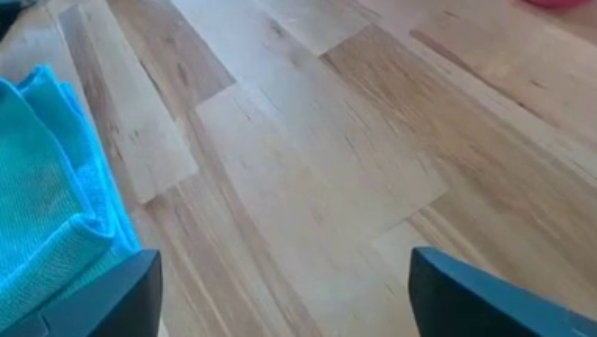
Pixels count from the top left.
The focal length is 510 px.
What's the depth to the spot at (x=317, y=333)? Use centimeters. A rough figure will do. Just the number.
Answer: 18
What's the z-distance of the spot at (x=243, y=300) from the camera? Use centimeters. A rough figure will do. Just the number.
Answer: 20
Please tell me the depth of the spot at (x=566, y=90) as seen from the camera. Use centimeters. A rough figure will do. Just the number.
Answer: 23
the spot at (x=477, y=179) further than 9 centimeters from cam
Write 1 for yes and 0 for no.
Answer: 1
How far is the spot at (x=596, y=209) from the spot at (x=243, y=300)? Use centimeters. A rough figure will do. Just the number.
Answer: 13
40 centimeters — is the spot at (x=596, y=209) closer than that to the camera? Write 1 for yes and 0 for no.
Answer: 1
